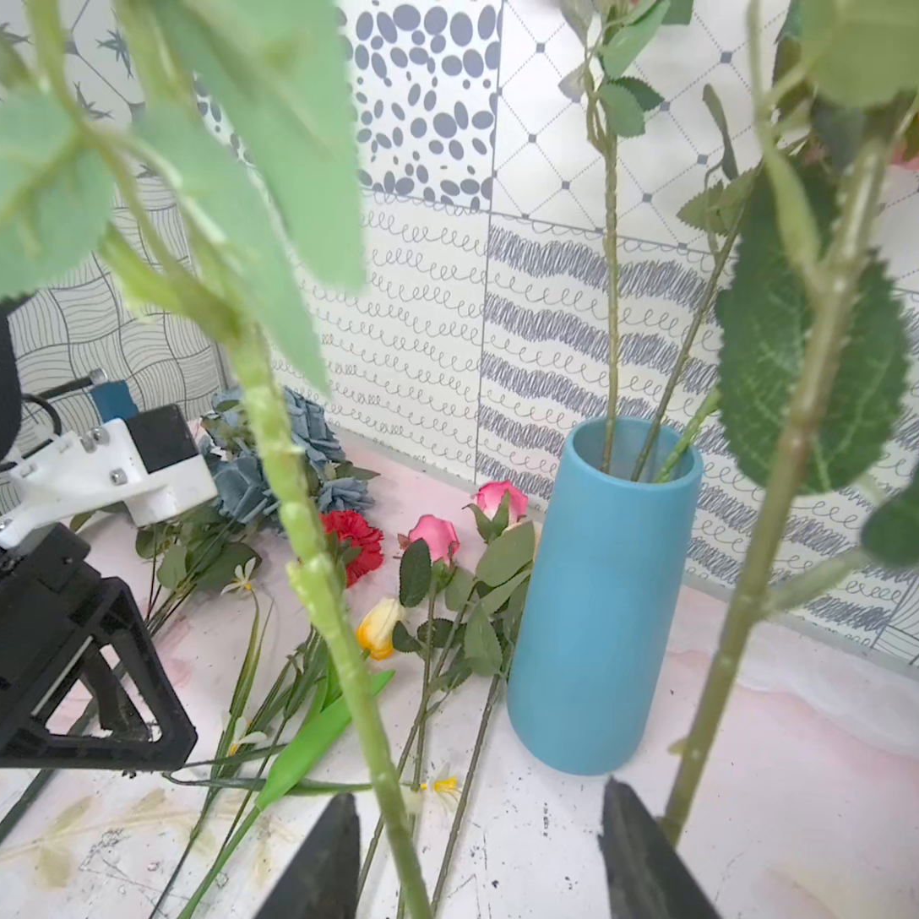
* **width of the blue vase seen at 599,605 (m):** 0.080
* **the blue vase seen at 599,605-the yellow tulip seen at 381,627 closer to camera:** blue vase
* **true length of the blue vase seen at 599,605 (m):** 0.216
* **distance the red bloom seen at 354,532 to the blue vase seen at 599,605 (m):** 0.251
